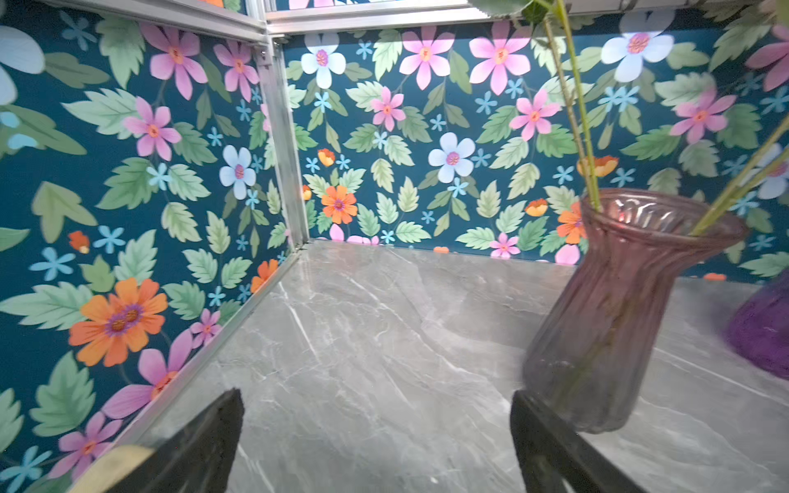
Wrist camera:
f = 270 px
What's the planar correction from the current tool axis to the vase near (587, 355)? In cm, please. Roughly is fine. 20 cm right, 11 cm down
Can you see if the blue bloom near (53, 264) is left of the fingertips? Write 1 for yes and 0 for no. 1
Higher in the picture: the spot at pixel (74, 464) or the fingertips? the fingertips
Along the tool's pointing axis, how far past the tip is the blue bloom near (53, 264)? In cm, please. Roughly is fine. 18 cm
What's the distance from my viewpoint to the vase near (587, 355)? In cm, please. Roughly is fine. 25 cm
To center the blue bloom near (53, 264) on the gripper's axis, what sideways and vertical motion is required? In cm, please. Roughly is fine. 32 cm left, 4 cm down
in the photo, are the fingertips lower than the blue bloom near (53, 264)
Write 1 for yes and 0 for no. 1
